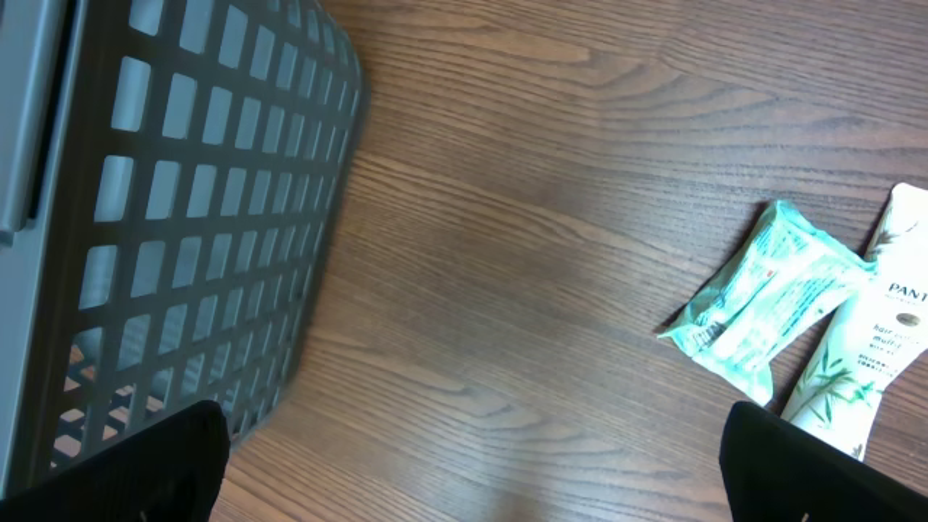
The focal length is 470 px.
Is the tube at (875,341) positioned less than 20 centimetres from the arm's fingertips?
No
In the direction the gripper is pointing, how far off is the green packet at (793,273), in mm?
201 millimetres
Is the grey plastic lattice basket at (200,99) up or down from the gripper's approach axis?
Up
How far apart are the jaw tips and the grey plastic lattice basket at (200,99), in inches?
7.3 inches
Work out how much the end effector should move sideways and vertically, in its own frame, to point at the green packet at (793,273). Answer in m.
Right: 0.215 metres, then down: 0.068 metres
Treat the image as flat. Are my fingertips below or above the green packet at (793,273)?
Below
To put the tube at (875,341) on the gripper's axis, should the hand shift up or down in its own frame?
Down
